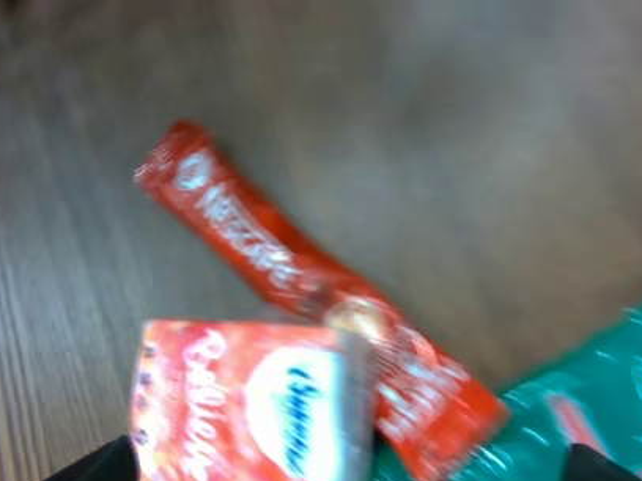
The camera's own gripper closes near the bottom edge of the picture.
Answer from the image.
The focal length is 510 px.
- In order to align with the red stick sachet at 276,269, should the arm translate left or right?
- left
- Please report the left/right offset of the small red-and-white packet at 257,423 from the gripper.
- left: 0.025 m
- What is the forward (approach-axis) distance from the jaw tips to the red stick sachet at 276,269?
- 0.079 m
- How far ahead, along the approach direction, is the small red-and-white packet at 257,423 from the gripper fingers?
- 0.036 m
